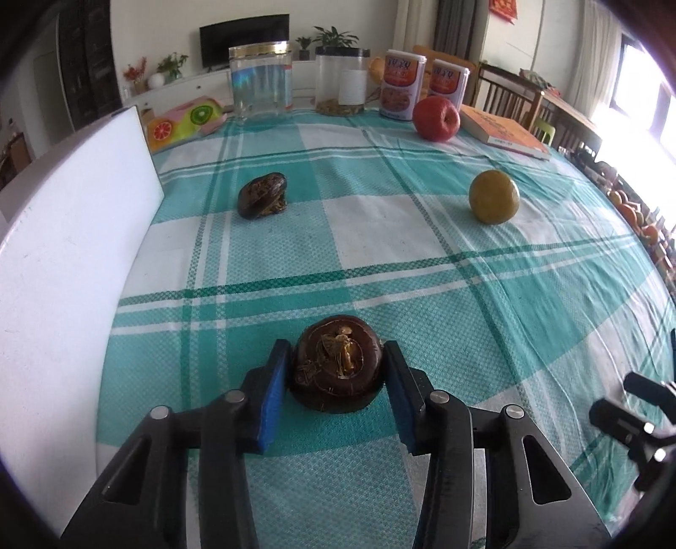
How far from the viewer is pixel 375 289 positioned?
0.512 ft

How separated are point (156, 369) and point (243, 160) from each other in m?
0.226

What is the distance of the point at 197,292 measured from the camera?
148 mm

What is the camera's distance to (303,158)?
9.99 inches

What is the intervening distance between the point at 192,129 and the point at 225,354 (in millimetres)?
323

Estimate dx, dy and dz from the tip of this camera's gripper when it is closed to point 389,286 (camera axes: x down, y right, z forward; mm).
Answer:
(-30, 34, 28)

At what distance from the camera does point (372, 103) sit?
371 mm

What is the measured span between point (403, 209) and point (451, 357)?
0.417ft

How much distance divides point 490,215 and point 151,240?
0.940 feet

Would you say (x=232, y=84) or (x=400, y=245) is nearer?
(x=400, y=245)

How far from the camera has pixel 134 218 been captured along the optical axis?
159mm

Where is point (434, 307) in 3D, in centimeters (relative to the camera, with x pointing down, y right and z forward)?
(1.7, 6.0, 15.0)

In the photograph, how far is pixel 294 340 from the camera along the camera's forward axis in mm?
134

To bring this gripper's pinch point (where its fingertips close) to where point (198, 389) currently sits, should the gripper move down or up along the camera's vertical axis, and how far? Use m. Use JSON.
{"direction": "down", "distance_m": 0.022}

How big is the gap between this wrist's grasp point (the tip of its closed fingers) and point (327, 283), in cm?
4.3

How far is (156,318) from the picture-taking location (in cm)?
13.4

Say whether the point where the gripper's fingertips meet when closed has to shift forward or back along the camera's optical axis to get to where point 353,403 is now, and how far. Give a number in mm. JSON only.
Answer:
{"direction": "back", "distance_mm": 29}

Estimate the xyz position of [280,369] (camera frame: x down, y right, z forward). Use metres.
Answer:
(0.036, -0.022, 0.098)

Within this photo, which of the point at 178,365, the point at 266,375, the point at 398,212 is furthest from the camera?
the point at 398,212

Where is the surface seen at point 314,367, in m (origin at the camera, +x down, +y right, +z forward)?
(0.036, -0.009, 0.104)

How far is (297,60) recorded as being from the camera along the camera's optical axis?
187.9 cm

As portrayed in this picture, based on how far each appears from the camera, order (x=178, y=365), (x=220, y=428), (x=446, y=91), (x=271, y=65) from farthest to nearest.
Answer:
(x=446, y=91), (x=271, y=65), (x=178, y=365), (x=220, y=428)

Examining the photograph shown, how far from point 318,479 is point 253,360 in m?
0.068

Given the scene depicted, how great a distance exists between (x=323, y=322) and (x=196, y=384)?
0.248 ft

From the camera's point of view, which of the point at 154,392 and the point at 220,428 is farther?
the point at 154,392

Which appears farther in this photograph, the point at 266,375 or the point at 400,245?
the point at 400,245

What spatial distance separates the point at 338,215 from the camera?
197mm
